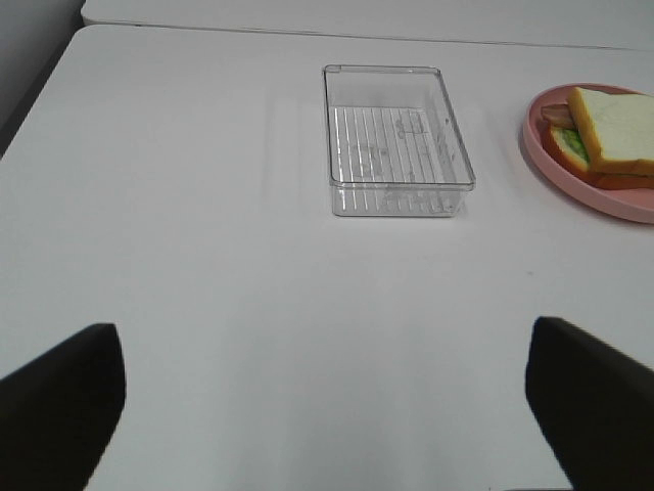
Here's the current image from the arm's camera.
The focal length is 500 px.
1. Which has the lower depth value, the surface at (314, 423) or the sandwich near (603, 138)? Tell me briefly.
The surface at (314, 423), it seems.
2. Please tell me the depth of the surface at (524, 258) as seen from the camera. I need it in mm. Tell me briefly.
It's 457 millimeters away.
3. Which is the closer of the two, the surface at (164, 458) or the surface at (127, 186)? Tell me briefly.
The surface at (164, 458), I think.
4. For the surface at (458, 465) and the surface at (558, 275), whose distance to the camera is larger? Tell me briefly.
The surface at (558, 275) is the more distant one.
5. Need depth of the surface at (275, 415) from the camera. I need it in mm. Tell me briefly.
It's 350 millimeters away.
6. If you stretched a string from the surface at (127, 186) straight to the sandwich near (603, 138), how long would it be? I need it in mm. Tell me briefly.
About 469 millimeters apart.
